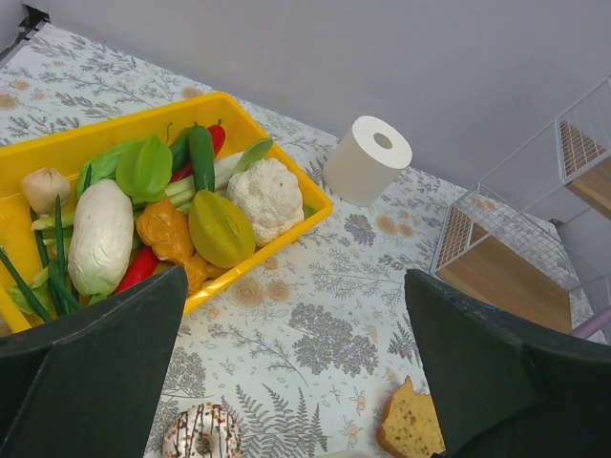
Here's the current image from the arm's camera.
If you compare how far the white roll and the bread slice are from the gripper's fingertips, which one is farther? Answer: The white roll.
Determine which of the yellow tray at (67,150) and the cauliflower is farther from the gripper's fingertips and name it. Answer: The yellow tray.
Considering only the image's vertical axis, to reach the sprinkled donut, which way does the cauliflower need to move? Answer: Down.
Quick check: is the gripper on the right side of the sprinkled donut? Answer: Yes.
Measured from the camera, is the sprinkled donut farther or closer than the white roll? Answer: Closer.
